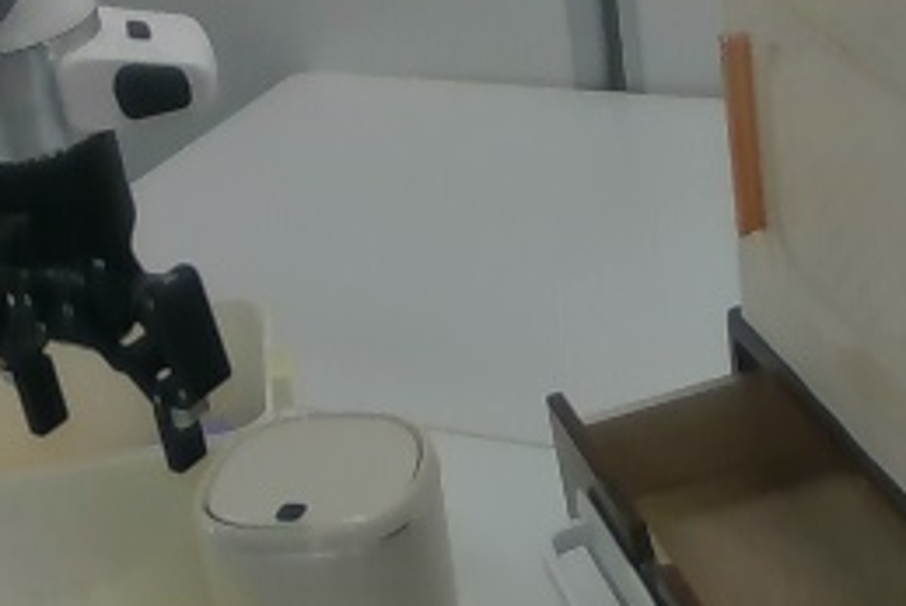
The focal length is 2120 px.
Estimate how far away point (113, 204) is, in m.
0.95
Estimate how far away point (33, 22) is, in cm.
88.4
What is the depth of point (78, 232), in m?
0.94
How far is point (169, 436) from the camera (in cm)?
99.8
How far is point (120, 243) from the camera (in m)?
0.96
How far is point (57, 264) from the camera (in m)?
0.94
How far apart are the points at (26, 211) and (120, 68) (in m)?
0.08
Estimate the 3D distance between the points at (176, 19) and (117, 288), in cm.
12.3
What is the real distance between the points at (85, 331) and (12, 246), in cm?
5.5
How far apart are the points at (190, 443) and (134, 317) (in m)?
0.06
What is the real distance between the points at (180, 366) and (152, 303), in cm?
3.2
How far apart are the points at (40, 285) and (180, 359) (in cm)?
8.3
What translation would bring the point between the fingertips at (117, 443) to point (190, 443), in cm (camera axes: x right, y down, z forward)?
4.3, 0.2, -4.1
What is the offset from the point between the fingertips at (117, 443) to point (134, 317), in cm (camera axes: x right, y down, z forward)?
1.9, -5.5, -5.4
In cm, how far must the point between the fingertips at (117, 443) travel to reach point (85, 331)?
8.1
